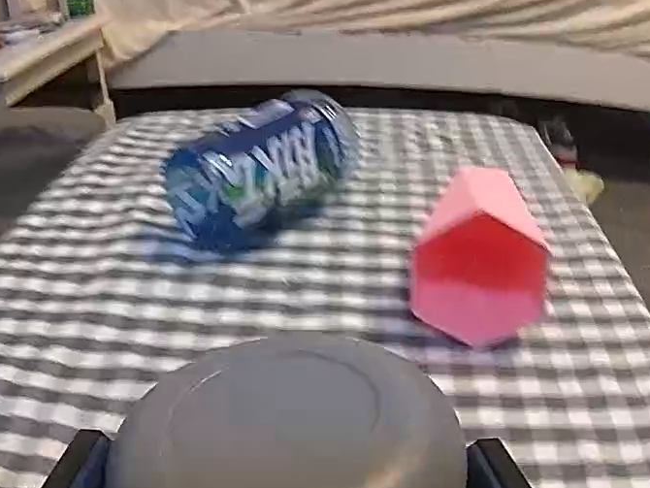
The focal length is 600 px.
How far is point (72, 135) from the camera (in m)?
0.776
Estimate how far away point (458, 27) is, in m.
1.301
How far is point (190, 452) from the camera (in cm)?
9.9
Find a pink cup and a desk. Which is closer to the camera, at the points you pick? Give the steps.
Pink cup: at (474, 265), depth ≈ 25.2 cm
Desk: at (611, 467), depth ≈ 20.8 cm
Comparison: 20.8 < 25.2
Closer to the camera: desk
